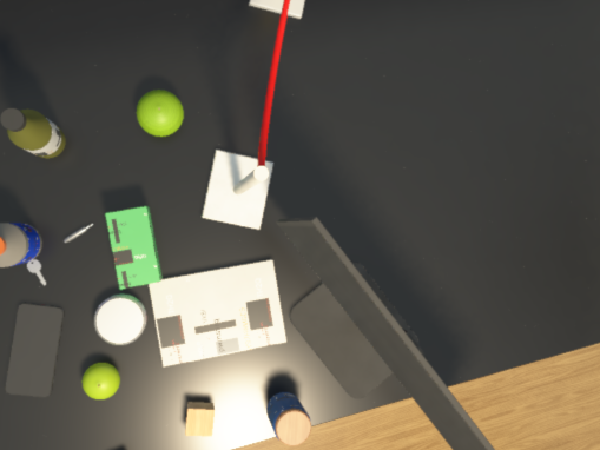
What's the z-distance of the cube at x=199, y=418 from the camera, in mm? Answer: 1133
How far into the scene is pixel x=285, y=143, counting from the camera, in mm? Answer: 1206
How long would a straight line from the monitor at x=391, y=344 to pixel x=272, y=333 be, in mm? Answer: 325
Pixel x=239, y=286 closer than the monitor at x=391, y=344? True or false? Answer: False
How far is pixel x=374, y=415 from the cube at x=199, y=418, in mm? Answer: 982
How far is pixel x=239, y=300 from where the picture was taken, in mm? Answer: 1176
Check whether the distance from the camera to pixel x=272, y=333 exceeds 2700 mm. True or false? Answer: False
Check if pixel x=374, y=415 is closer to camera than pixel x=208, y=427. True or false? Answer: False
